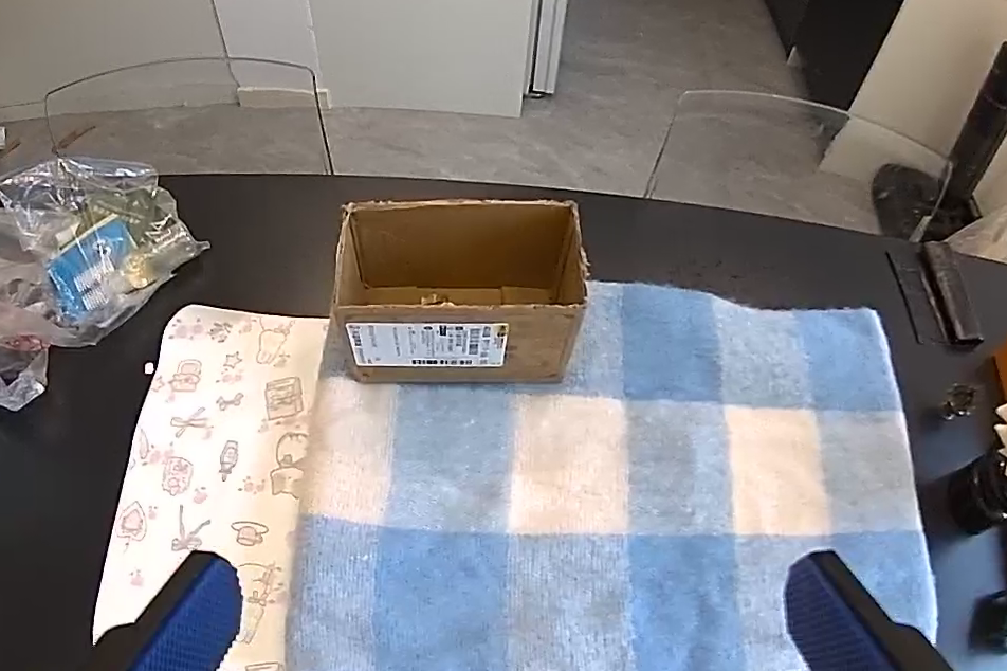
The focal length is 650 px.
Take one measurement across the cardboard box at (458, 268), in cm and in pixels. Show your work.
Actual size ~ 15.2 cm
Edges: (458, 200), (458, 381)
Size in the image = 381 - 200 = 181 px
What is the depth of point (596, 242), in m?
0.695
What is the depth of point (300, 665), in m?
0.441
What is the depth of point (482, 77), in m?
1.704
